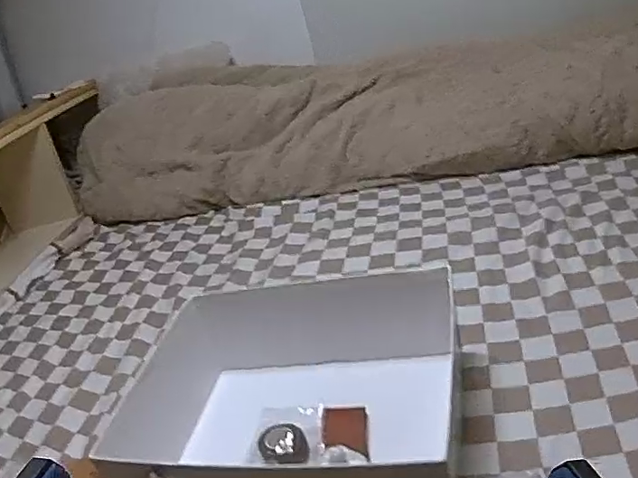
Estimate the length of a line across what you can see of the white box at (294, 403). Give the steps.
True size ≈ 34.0 cm
Edge pixels: (118, 403), (456, 403)
Size in the image = 456 - 118 = 338 px
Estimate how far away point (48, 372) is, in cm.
77.4
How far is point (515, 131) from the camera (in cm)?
94.0
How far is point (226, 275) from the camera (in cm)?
90.7
